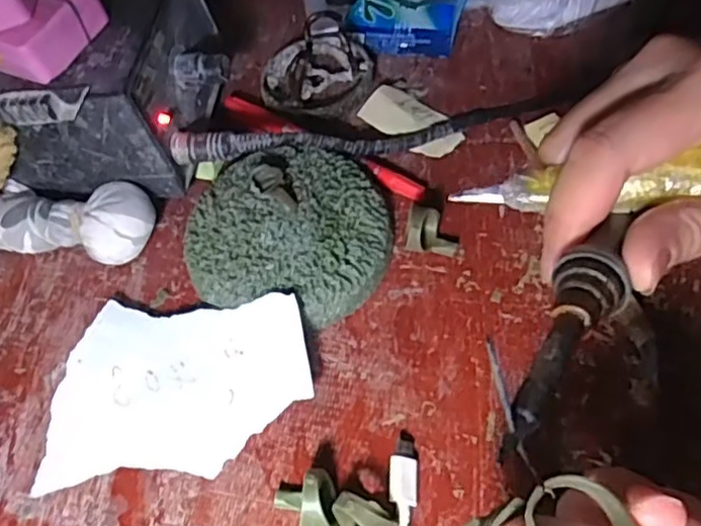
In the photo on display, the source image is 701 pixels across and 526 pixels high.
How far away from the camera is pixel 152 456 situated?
29.9 cm

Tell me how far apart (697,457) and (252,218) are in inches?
8.59

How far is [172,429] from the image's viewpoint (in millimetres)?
304

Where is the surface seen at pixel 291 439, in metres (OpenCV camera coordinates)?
(-0.027, 0.079, 0.298)

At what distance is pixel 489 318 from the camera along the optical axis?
31.9 centimetres

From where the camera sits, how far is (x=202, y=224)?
33.8 cm

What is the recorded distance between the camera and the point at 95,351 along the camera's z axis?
0.324 meters

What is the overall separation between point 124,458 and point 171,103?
183mm

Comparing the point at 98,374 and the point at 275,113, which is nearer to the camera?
the point at 98,374

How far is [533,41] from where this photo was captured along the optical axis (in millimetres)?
413

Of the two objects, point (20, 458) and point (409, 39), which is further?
point (409, 39)

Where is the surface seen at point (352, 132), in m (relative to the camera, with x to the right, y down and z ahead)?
(0.001, -0.078, 0.393)

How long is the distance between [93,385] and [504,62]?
297 mm

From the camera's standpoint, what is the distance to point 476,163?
1.200ft

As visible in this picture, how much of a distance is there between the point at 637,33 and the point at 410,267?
8.15 inches

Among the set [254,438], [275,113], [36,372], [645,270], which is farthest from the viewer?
[275,113]

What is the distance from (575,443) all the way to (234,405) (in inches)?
5.76

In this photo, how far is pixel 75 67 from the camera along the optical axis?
316 mm

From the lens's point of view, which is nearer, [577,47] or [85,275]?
[85,275]

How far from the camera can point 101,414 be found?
312 millimetres

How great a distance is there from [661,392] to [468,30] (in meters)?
0.248

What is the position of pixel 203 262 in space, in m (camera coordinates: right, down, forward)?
(-0.074, 0.000, 0.327)

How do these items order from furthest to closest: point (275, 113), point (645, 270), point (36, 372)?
point (275, 113), point (36, 372), point (645, 270)
